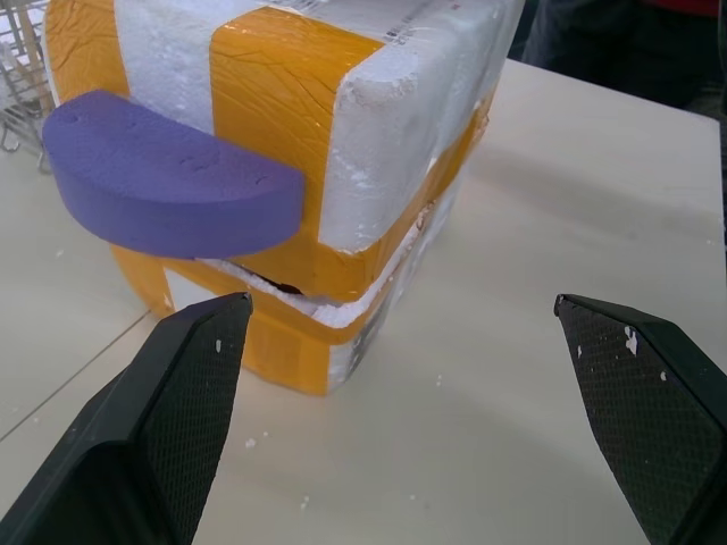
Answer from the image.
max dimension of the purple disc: 3.0 in
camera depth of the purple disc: 5.0 in
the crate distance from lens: 9.8 in
